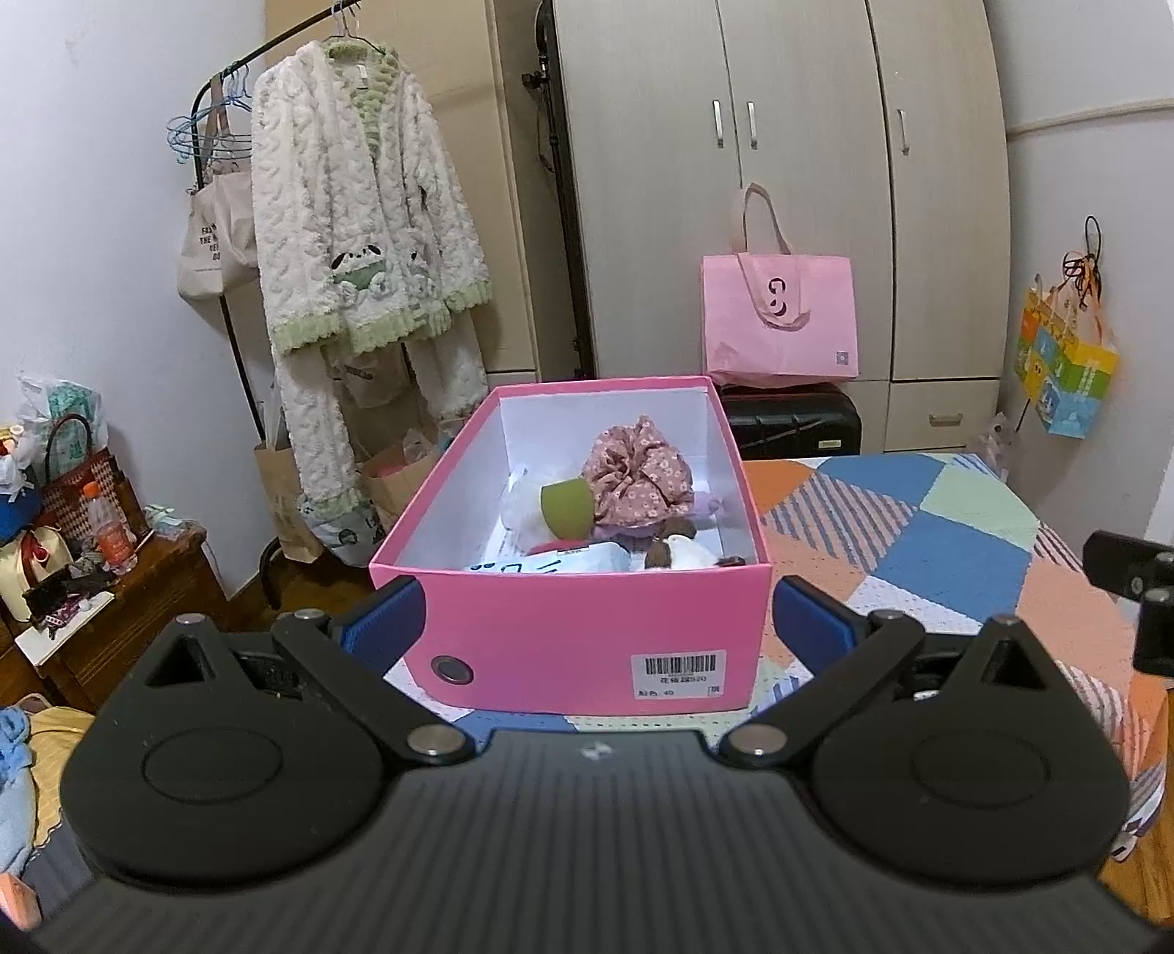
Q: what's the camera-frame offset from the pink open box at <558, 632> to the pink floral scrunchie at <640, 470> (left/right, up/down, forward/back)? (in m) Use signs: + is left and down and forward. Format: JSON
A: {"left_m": -0.054, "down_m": -0.075, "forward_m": 0.164}
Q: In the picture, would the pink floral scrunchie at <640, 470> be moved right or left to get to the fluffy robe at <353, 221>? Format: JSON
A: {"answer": "left"}
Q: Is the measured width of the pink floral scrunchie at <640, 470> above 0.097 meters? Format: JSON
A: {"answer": false}
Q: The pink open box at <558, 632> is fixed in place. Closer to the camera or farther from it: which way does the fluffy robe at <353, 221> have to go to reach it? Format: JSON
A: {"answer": "closer"}
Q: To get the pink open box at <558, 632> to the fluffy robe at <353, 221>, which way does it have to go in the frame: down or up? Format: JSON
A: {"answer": "up"}
